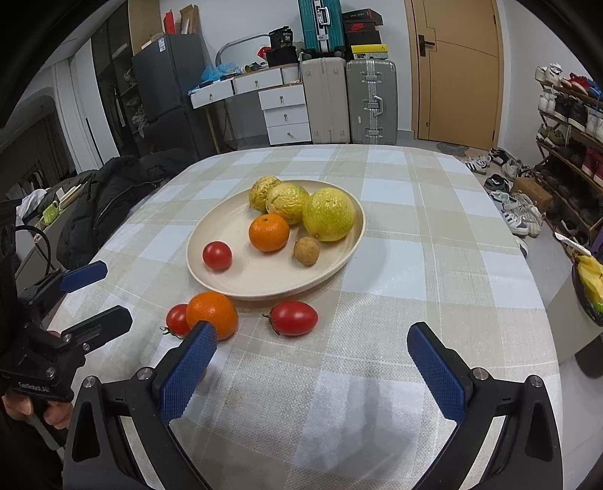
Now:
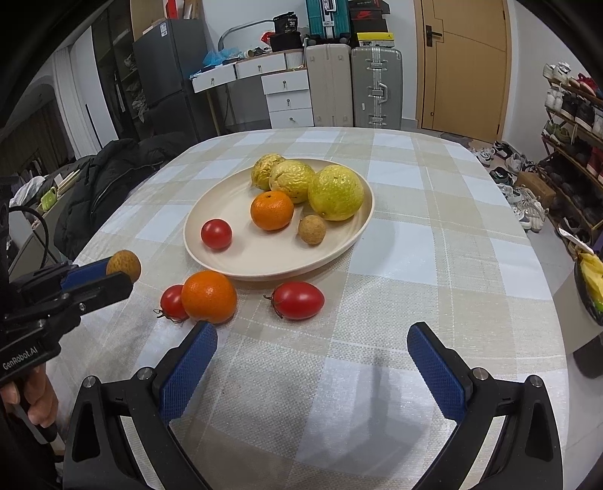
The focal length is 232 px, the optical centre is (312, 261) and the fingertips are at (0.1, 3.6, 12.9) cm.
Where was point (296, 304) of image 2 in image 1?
[292, 322]
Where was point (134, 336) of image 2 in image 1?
[140, 349]
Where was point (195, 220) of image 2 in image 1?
[197, 241]
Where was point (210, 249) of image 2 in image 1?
[212, 270]
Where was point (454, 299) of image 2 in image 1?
[443, 313]
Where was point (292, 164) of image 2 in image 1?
[287, 187]
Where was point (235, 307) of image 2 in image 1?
[236, 324]
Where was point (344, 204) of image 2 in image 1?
[336, 226]
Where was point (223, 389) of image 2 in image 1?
[226, 399]
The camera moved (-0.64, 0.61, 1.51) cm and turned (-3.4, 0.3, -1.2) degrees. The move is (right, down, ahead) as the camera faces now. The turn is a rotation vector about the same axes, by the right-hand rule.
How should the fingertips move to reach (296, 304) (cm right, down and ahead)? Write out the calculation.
Same point in image 1: (292, 322)
Lens distortion: small
Without the rotation = (292, 322) rotated by (3.4, -0.3, 1.2) degrees = (290, 307)
Parallax in x = 290 - 296 = -6 px, too small to triangulate
Depth ~ 17.5 cm
Right of the camera = (x - centre x) * depth / focal length = (296 - 312) * 17.5 / 232 = -1.2 cm
Down from the camera = (y - centre y) * depth / focal length = (304 - 261) * 17.5 / 232 = 3.2 cm
Offset = (right, down, depth) - fingertips = (-1.2, 3.2, 17.5) - (0.1, 3.6, 12.9) = (-1.3, -0.4, 4.6) cm
Would the fingertips close on that exact spot? no
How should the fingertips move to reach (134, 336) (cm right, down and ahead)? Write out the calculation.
Same point in image 1: (140, 349)
Lens distortion: too large to triangulate
Depth ~ 18.7 cm
Right of the camera ~ -19.3 cm
Down from the camera ~ 8.2 cm
Offset = (right, down, depth) - fingertips = (-19.3, 8.2, 18.7) - (0.1, 3.6, 12.9) = (-19.4, 4.6, 5.8) cm
Would the fingertips close on that exact spot? no
